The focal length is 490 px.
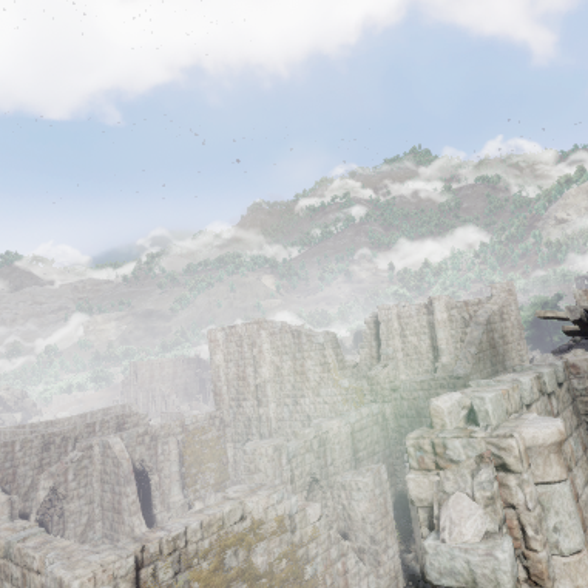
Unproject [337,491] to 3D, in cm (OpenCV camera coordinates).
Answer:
(217, 921, 2501)

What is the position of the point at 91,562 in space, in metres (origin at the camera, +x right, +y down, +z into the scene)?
(-4.19, 5.53, 11.57)

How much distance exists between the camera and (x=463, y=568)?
16.9 ft

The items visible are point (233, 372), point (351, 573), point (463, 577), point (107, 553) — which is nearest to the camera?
point (463, 577)

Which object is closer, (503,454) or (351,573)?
(503,454)

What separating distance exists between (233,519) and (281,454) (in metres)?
8.25

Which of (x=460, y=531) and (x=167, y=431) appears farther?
(x=167, y=431)

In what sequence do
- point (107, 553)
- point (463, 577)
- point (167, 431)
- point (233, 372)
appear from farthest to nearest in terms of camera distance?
point (233, 372) → point (167, 431) → point (107, 553) → point (463, 577)

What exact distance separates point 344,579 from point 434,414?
13.2 metres

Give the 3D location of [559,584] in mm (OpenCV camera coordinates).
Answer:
(2781, 2971, 5478)

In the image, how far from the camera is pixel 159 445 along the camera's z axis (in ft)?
113

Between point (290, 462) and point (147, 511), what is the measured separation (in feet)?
49.4

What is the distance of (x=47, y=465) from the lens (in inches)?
1307

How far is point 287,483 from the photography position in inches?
879

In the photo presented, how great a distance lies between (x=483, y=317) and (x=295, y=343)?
12332mm

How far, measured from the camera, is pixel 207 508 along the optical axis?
14.3m

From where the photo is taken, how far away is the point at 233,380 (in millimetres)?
38438

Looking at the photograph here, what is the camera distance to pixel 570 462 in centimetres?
836

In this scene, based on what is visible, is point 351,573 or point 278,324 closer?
point 351,573

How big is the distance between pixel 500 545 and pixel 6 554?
1348cm

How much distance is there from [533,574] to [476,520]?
76 centimetres

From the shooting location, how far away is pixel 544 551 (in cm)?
533

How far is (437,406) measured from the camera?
6197 millimetres
